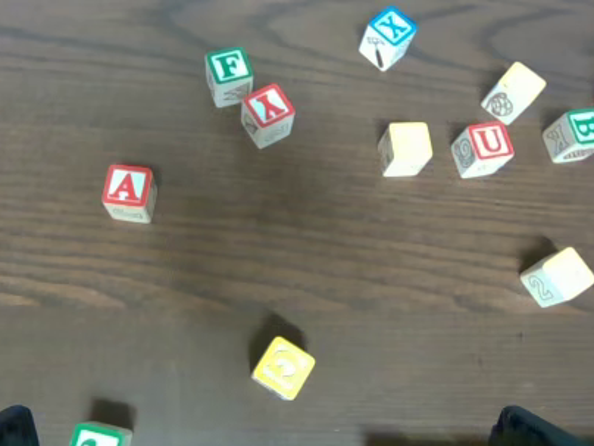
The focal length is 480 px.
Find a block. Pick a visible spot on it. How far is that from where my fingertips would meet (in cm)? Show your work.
Where the fingertips would meet: pixel (255, 435), depth ≈ 9.5 cm
Block: pixel (559, 278), depth ≈ 33.5 cm
Ahead = object depth - fingertip depth = 33.5 - 9.5 = 24.0 cm
Right of the fingertips ≈ 21.2 cm
Down from the fingertips ≈ -2.5 cm
Straight-line distance = √(ahead² + right² + down²) = √(24.0² + 21.2² + (-2.5)²) = 32.1 cm
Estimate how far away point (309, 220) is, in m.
0.367
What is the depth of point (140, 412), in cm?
32.1
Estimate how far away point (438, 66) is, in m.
0.416
